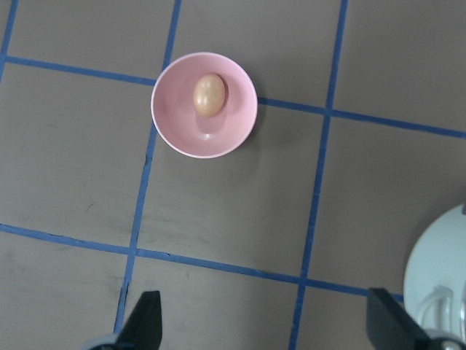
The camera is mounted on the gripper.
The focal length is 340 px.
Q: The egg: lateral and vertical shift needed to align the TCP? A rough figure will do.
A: Needs 5cm left and 14cm up to point at the egg.
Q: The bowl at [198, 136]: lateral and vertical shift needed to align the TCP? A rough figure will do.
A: Needs 6cm left and 8cm up to point at the bowl.
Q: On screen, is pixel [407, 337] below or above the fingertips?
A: Pixel [407, 337] appears below the fingertips in the image.
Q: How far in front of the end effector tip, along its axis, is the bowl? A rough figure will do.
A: 32cm.
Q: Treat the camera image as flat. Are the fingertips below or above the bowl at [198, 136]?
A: In the camera image, the fingertips are below the bowl at [198, 136].
